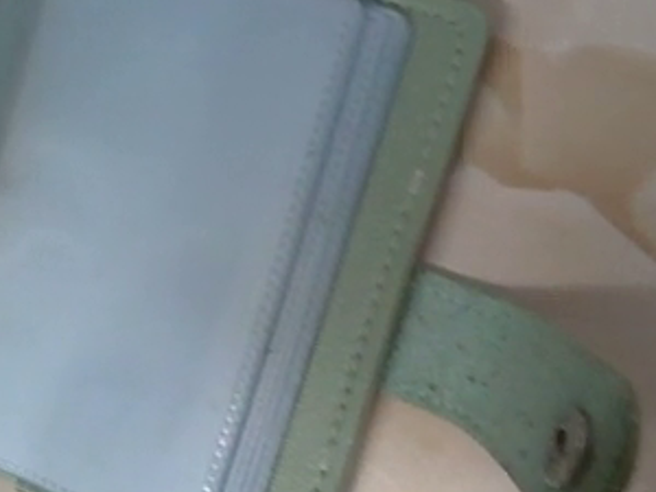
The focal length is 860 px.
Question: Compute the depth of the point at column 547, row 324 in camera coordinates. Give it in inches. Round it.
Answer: 5

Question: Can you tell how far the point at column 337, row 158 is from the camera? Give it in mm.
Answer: 142

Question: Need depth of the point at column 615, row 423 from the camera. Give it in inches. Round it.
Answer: 5

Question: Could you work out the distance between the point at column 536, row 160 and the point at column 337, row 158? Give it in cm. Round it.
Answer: 3

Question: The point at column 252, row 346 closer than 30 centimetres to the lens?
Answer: yes

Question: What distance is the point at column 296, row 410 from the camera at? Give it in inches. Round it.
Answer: 6

